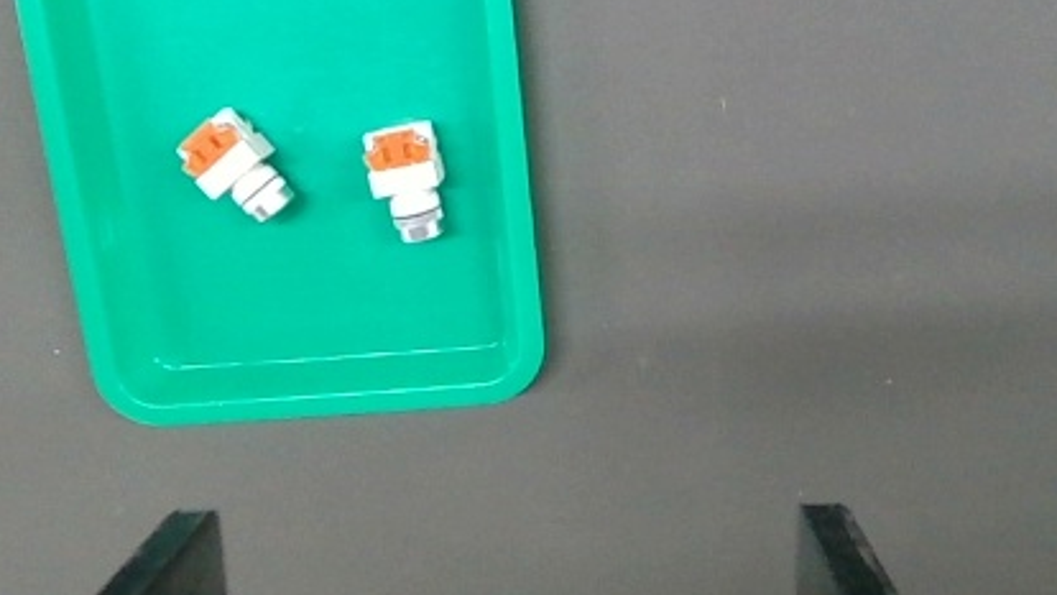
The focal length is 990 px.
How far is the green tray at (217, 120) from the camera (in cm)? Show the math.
Physical size ≈ 26.3 cm
Edges: (45, 137), (518, 93)
Apparent size = √((518 − 45)² + (137 − 93)²) = 475 px
Depth = focal length × physical size / apparent size = 990 × 26.3 / 475 = 54.8 cm
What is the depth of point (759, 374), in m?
0.596
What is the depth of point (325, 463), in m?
0.615
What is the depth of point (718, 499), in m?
0.615
